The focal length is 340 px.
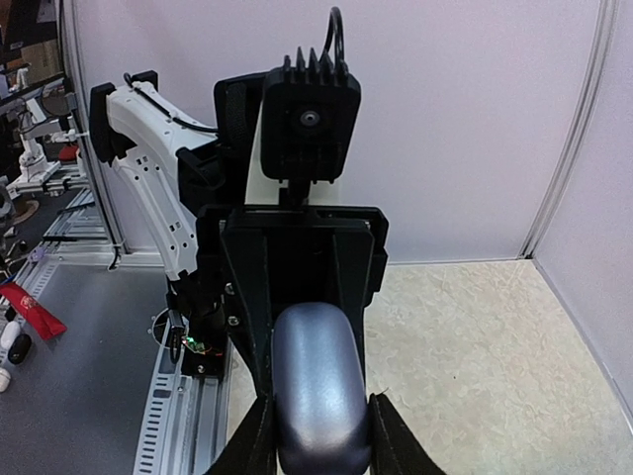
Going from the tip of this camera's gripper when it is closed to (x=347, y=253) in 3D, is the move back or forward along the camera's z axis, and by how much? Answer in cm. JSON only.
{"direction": "forward", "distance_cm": 5.6}

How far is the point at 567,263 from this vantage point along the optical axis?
65.1cm

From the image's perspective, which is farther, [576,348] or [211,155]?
[576,348]

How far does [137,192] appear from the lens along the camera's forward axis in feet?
1.354

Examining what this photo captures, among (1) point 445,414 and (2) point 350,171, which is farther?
(2) point 350,171

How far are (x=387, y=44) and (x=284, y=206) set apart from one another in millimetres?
452

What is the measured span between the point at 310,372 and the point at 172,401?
461mm

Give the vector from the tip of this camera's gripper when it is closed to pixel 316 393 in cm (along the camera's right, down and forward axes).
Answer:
(-0.1, -1.2, -1.3)

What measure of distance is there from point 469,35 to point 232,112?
0.494 meters

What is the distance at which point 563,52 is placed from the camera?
48.8 cm

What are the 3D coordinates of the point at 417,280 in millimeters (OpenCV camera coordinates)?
(208, 92, 680)

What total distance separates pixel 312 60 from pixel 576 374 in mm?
697

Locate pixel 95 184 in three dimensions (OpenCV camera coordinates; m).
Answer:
(-0.451, -0.105, 0.577)

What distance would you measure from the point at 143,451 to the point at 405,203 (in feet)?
2.124

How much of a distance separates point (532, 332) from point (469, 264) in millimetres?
221

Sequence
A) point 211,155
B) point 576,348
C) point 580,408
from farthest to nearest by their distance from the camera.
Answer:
point 576,348
point 580,408
point 211,155

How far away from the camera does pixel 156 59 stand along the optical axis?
1.523 feet

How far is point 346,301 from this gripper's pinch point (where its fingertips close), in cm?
5.0

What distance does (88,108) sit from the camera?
0.490m

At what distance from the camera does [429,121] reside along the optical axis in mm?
577

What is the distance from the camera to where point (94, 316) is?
1.774 ft

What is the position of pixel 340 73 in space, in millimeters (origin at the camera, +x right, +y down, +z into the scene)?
(8, -58, 110)

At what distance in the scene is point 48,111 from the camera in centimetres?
59.9

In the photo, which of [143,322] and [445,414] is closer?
[445,414]

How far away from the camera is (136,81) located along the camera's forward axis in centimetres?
35.5

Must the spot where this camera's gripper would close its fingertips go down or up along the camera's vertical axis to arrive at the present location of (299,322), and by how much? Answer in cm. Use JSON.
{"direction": "up", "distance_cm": 2.7}

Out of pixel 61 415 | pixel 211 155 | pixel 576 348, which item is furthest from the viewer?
pixel 576 348
